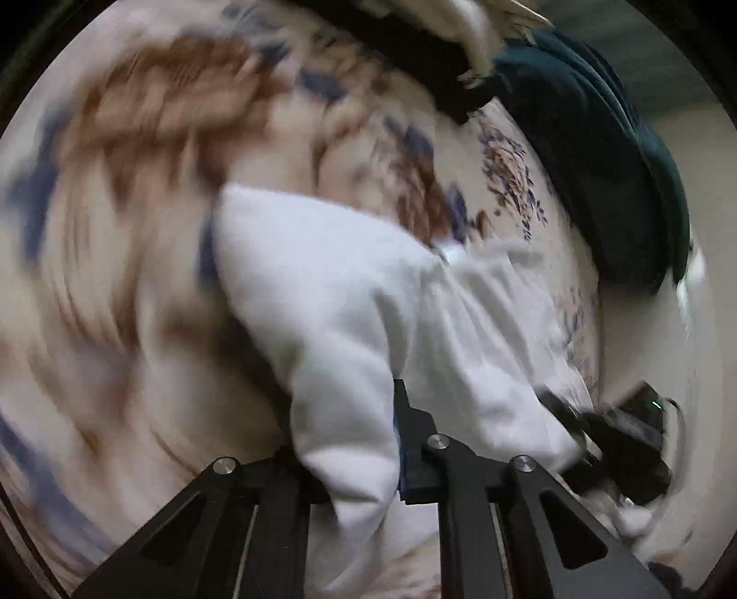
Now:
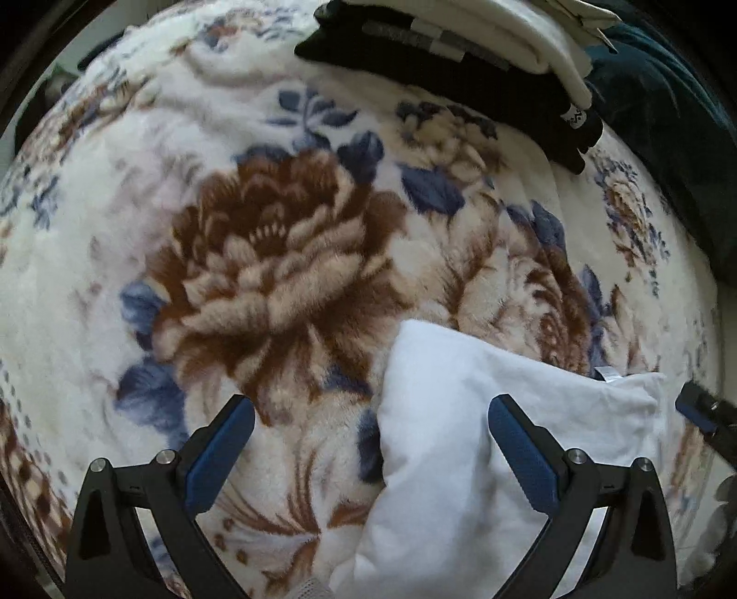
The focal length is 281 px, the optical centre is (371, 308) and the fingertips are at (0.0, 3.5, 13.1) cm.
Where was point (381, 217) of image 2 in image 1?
[271, 89]
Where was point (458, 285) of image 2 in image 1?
[322, 147]
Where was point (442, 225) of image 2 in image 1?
[322, 106]
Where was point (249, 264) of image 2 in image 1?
[156, 96]
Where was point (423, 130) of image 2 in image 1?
[331, 48]
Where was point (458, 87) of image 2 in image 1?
[374, 36]
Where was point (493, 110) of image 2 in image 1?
[398, 58]
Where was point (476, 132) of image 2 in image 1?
[376, 64]
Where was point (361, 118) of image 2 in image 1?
[284, 30]
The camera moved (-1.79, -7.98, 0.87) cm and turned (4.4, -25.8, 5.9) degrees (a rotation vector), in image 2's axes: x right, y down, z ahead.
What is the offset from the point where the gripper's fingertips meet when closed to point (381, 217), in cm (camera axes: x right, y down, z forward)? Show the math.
Same point in image 1: (271, 89)
Lens distortion: too large to triangulate
Depth ≈ 15.9 cm
Right of the camera ≈ 0.6 cm
Down from the camera ≈ -5.3 cm
Offset = (right, down, depth) - fingertips = (0.6, -5.3, 15.9) - (0.0, 3.5, 13.1) = (0.6, -8.8, 2.8) cm
If I closed now, would that point be between the fingertips? no
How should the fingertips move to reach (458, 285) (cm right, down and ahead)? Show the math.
Same point in image 1: (322, 147)
Lens distortion: too large to triangulate
Depth ≈ 15.8 cm
Right of the camera ≈ 5.1 cm
Down from the camera ≈ -1.3 cm
Offset = (right, down, depth) - fingertips = (5.1, -1.3, 15.8) - (0.0, 3.5, 13.1) = (5.1, -4.8, 2.7) cm
If I closed now, would that point be between the fingertips? no
